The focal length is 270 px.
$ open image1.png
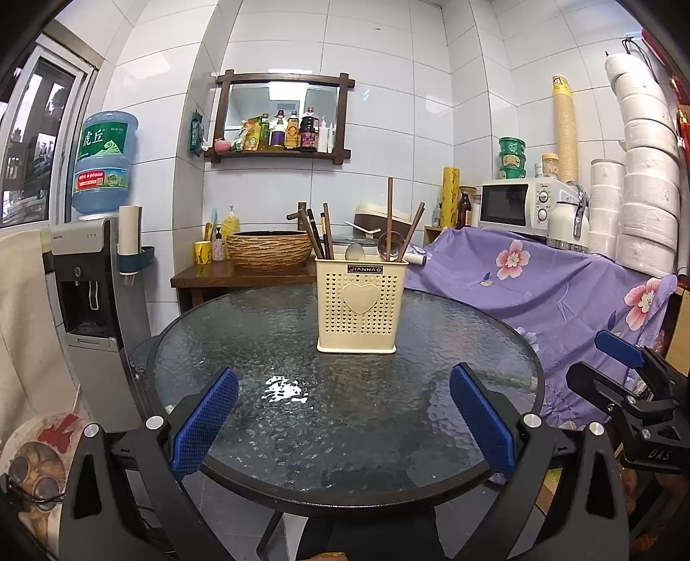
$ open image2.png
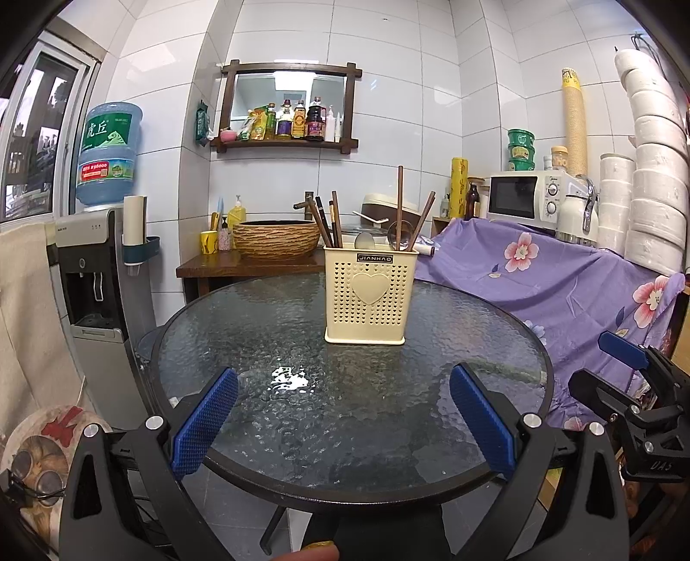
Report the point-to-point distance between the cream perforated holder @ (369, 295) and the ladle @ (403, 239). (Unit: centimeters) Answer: 11.9 cm
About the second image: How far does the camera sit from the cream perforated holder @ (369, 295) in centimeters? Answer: 40.7 cm
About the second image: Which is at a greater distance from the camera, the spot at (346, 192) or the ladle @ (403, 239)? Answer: the spot at (346, 192)
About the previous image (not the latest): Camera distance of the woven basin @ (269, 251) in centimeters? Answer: 97.0 cm
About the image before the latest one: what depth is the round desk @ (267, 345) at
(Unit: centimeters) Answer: 45.0 cm
